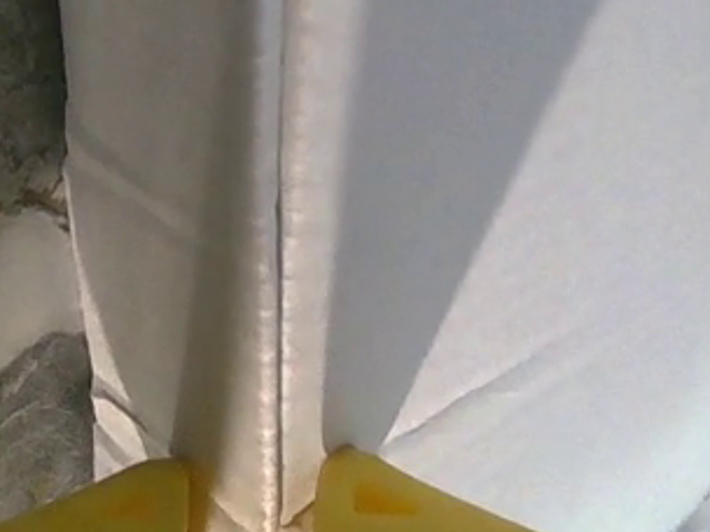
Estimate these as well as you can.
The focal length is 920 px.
Q1. What is the Euclidean distance between the paper box at (517, 26) and the surface at (456, 451)?
A1. 2 inches

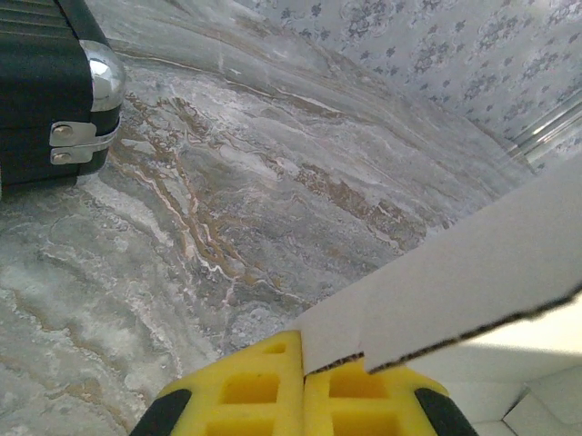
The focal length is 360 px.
Q2. What is the Euclidean distance between the surface at (327, 291) and the paper box at (473, 273)?
A2. 6 inches

